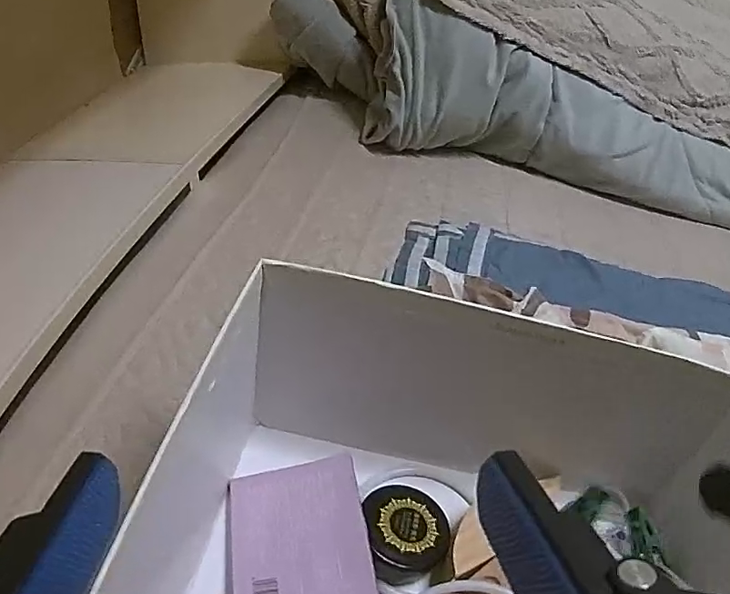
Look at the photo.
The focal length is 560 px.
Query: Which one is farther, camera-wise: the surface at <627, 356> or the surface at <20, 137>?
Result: The surface at <20, 137>
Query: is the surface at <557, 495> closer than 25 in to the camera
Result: Yes
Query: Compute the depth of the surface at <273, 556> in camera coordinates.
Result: Around 9.2 in
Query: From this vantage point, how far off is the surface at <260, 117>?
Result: Around 26.8 in
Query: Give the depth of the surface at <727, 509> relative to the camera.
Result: Around 6.3 in
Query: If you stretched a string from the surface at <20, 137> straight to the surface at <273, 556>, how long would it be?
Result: Around 22.9 in
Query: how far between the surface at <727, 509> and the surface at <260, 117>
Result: Around 25.9 in
